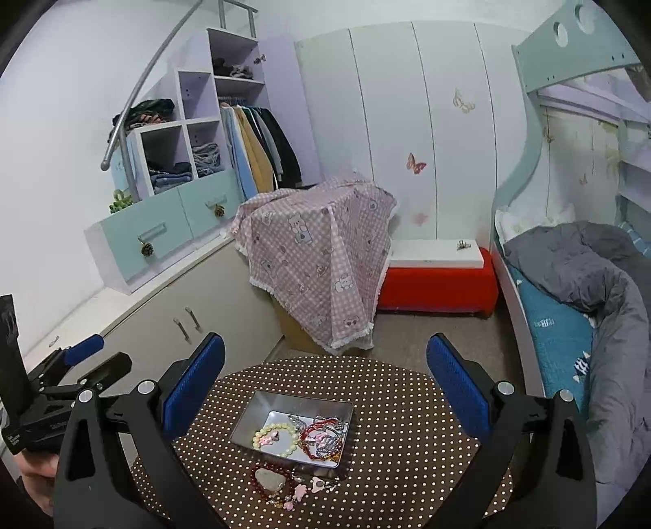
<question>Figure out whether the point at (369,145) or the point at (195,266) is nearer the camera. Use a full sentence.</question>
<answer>From the camera's viewpoint, the closer of the point at (195,266) and the point at (369,145) is the point at (195,266).</answer>
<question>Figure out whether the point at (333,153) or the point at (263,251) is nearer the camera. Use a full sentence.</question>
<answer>From the camera's viewpoint, the closer of the point at (263,251) and the point at (333,153) is the point at (263,251).</answer>
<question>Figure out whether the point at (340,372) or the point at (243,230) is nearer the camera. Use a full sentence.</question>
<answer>From the camera's viewpoint, the closer of the point at (243,230) and the point at (340,372) is the point at (340,372).</answer>
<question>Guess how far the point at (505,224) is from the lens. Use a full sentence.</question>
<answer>In this image, the depth of the point at (505,224) is roughly 115.1 centimetres.</answer>
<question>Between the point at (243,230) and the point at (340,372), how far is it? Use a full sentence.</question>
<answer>A string stretched from the point at (340,372) to the point at (243,230) would measure 85.3 centimetres.</answer>
